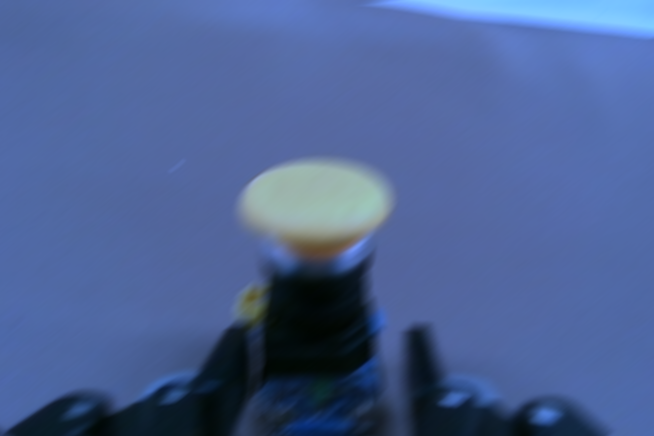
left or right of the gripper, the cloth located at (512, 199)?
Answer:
Relative to the gripper, the cloth located at (512, 199) is on the right.
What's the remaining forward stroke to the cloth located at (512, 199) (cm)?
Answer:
The remaining forward travel before the fingers are even with the cloth located at (512, 199) is 10.0 cm.
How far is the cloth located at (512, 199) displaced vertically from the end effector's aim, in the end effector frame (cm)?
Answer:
The gripper's vertical error to the cloth located at (512, 199), expressed in its own frame, is 5.0 cm up.
